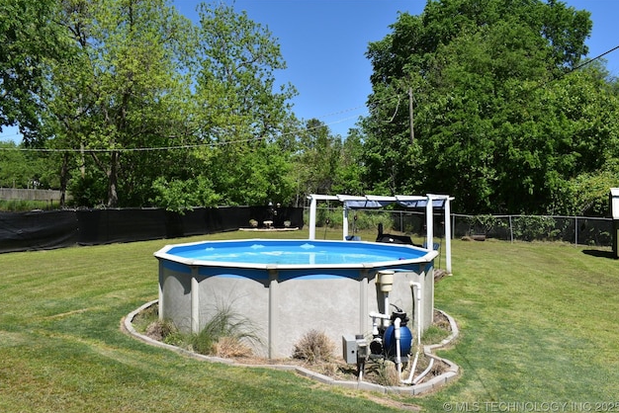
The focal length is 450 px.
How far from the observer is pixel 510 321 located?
8.55m

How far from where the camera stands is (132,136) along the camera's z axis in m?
25.2

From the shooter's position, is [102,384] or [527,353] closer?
[102,384]

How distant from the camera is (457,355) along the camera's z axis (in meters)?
6.54

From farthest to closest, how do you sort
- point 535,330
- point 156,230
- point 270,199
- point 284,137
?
point 284,137 → point 270,199 → point 156,230 → point 535,330

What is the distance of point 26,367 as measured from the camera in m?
5.32

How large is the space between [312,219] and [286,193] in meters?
19.3

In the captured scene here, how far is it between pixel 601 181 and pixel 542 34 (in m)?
22.1

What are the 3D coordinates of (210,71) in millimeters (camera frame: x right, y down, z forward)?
(-8526, -11571, 38688)

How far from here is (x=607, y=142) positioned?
2501 centimetres

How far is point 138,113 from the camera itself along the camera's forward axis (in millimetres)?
24054

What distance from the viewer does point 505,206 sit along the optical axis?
87.4 feet

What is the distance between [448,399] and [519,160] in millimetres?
21676

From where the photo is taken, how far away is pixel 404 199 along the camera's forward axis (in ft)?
42.3

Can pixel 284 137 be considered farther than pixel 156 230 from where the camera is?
Yes

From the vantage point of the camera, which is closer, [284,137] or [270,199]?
[270,199]

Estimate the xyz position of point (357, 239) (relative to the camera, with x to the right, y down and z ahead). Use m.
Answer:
(1.48, 1.03, 13.96)

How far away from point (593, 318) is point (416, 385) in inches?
222

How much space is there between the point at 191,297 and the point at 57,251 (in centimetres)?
1385

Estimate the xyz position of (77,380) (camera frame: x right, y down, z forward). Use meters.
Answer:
(-2.54, 1.91, 4.92)

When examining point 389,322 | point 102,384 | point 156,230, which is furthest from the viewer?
point 156,230

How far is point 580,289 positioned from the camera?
11869mm

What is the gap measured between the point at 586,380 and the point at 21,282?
1190cm
